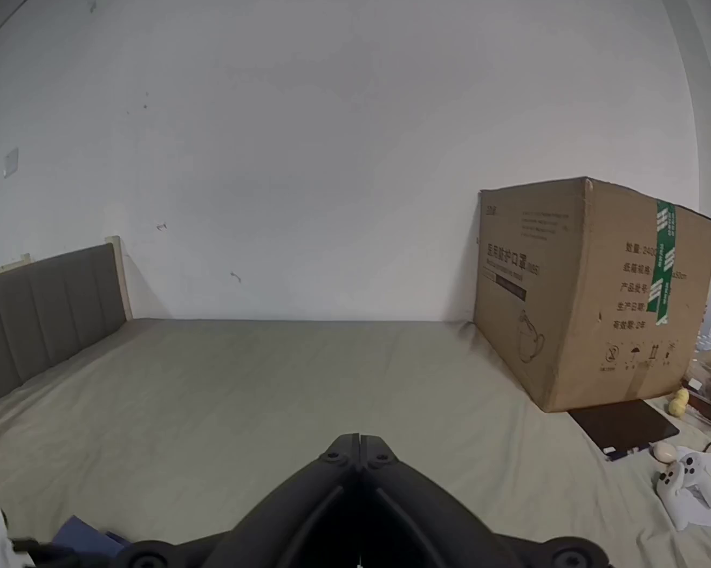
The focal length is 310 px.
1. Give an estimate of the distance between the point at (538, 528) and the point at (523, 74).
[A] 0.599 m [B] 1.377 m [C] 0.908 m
B
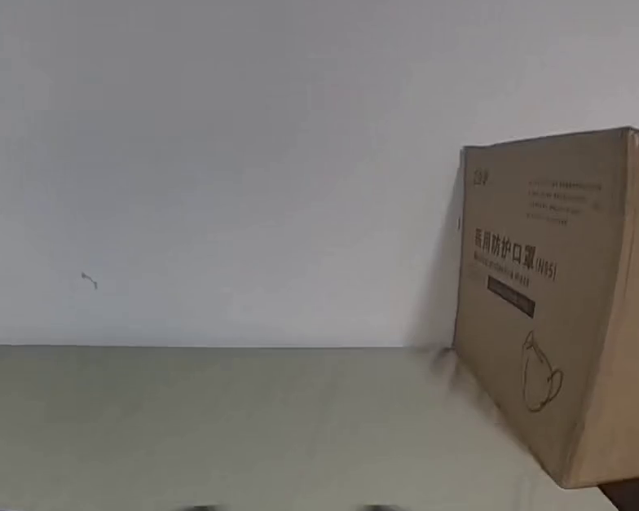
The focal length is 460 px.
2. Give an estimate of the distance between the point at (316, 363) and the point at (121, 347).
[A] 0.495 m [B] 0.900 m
A
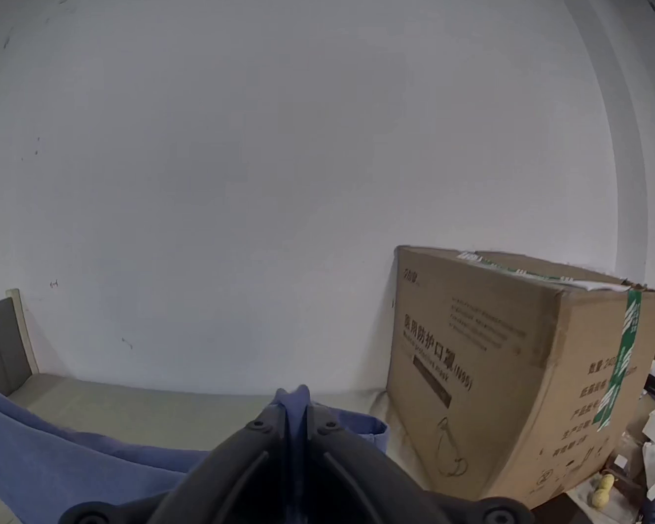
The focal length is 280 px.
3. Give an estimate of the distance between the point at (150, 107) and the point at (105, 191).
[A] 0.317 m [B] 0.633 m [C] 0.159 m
A
